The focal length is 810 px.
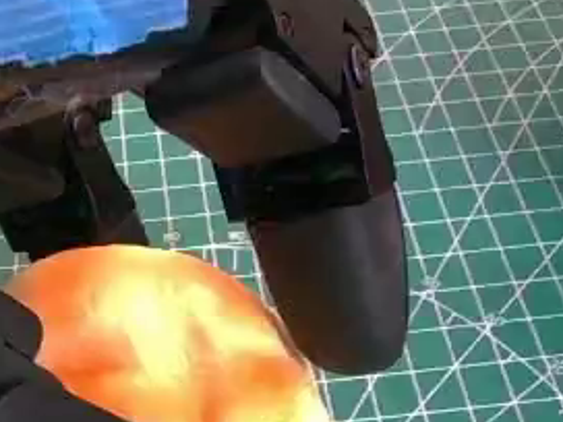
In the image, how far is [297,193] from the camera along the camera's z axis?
0.394 feet

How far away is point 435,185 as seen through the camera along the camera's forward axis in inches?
8.45

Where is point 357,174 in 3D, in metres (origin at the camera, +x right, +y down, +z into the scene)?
(0.010, -0.005, 0.118)

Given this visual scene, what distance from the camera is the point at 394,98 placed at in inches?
9.13

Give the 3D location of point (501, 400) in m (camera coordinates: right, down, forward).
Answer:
(0.046, 0.040, 0.180)

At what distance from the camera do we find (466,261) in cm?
20.1

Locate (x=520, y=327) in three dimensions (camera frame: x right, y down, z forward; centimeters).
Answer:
(5.2, 2.6, 19.1)

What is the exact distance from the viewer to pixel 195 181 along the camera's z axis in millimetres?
209

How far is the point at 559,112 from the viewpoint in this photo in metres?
0.233

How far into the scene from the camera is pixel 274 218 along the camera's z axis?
121mm

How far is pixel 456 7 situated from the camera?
25.7 cm

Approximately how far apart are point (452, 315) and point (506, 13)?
0.108 m

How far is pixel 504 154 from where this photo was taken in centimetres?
22.3
